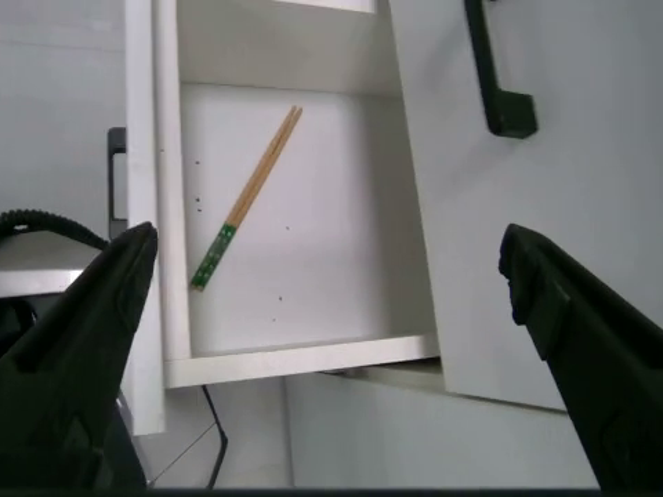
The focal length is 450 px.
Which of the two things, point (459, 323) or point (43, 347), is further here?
point (459, 323)

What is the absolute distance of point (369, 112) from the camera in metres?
0.532

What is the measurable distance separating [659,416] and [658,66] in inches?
6.18

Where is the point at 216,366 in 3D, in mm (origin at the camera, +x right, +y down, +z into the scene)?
(-80, 82, 302)

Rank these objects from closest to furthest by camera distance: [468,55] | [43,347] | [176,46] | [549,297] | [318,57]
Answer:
1. [43,347]
2. [549,297]
3. [468,55]
4. [176,46]
5. [318,57]

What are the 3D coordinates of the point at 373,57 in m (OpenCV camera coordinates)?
(0.043, -0.199, 0.468)

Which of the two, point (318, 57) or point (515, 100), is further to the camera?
point (318, 57)

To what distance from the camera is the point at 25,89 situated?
29.98 inches

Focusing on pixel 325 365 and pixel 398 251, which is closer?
pixel 325 365

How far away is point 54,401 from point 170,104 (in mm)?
308

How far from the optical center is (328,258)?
0.485m

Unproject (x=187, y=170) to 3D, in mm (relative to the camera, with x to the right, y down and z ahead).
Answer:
(-152, -81, 459)

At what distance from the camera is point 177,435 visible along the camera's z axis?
0.529 m

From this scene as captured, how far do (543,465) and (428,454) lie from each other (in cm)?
11.5

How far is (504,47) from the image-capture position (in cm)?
24.5

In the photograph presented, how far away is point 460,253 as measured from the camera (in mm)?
289

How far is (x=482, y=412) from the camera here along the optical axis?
0.273 metres

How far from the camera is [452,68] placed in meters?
0.287

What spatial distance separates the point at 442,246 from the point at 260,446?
1.979ft

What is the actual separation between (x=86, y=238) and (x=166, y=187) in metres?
0.315

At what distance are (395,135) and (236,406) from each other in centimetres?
52.3

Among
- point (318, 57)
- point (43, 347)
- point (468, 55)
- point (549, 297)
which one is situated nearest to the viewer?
point (43, 347)

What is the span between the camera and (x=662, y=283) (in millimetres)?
176
